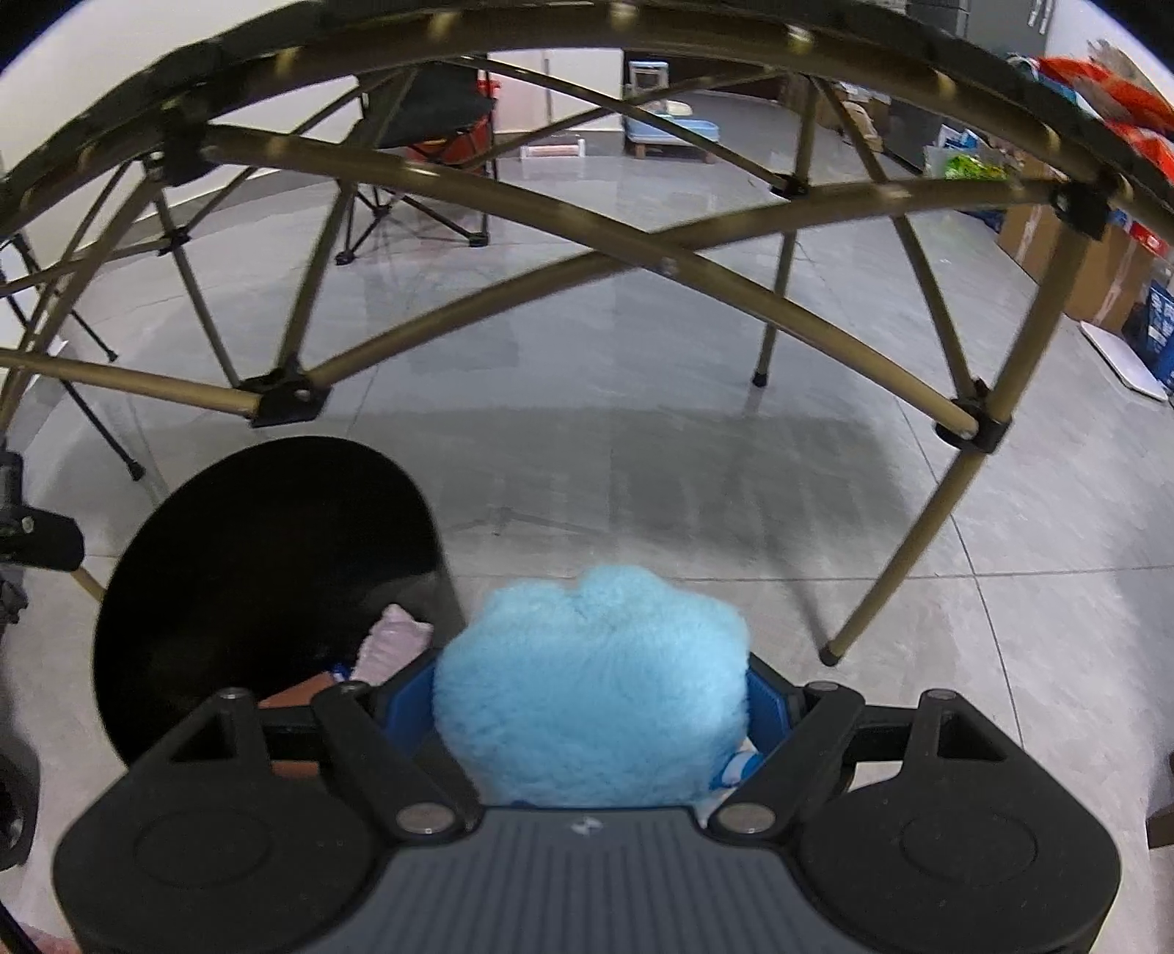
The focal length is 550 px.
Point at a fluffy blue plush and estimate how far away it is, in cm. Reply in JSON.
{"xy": [601, 693], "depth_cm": 10.3}
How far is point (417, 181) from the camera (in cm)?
16.2
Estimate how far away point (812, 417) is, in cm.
71.3
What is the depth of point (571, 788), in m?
0.097
